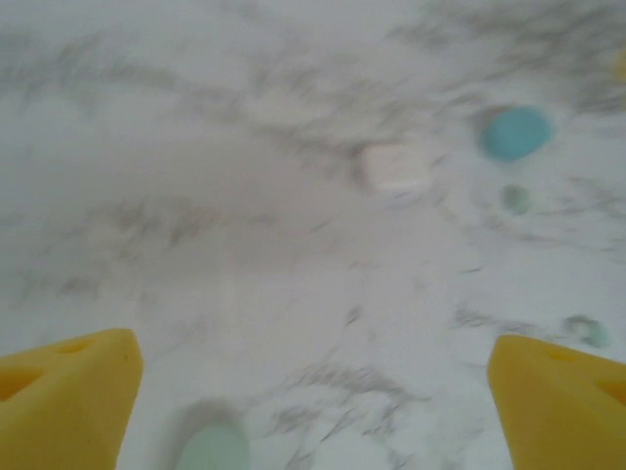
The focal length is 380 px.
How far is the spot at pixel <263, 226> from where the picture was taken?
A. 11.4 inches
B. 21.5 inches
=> A. 11.4 inches
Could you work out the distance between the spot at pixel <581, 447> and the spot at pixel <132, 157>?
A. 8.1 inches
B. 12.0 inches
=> B. 12.0 inches
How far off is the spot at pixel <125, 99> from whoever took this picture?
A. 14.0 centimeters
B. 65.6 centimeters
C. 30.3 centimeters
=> C. 30.3 centimeters
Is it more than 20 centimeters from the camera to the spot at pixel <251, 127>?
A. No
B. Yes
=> B. Yes
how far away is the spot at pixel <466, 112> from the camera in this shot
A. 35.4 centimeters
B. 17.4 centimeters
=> A. 35.4 centimeters
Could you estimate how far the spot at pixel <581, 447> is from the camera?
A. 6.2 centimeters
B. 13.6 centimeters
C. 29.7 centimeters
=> A. 6.2 centimeters
